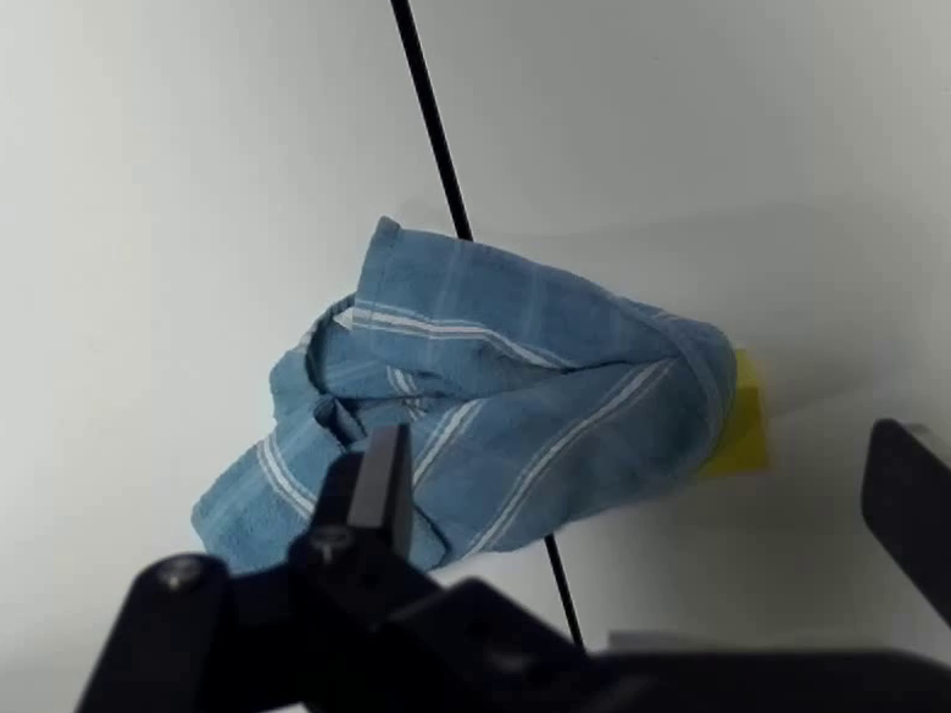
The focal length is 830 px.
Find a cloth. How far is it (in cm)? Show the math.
Location: (544, 411)
Opposite edges: (270, 376), (638, 501)
Apparent span = √((638 − 270)² + (501 − 376)²) = 389 px
Physical span ≈ 21.8 cm
Distance from the camera = focal length × physical span ÷ apparent span = 830 × 21.8 ÷ 389 = 46.5 cm
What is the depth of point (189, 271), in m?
0.51
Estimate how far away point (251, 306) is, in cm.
50.7
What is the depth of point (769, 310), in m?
0.46
